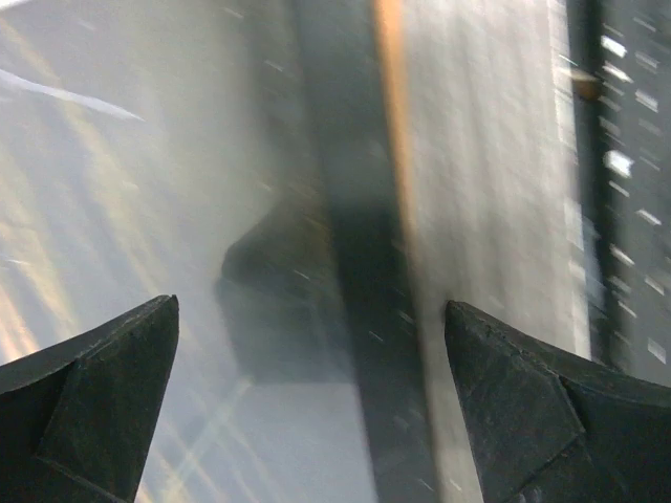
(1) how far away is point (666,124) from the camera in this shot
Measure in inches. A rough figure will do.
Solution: 5
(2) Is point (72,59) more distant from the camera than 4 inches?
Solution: Yes
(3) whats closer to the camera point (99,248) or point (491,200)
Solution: point (491,200)
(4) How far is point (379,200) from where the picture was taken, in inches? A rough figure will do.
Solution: 6
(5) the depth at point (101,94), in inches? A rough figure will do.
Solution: 6
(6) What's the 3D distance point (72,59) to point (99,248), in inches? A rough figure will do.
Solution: 3
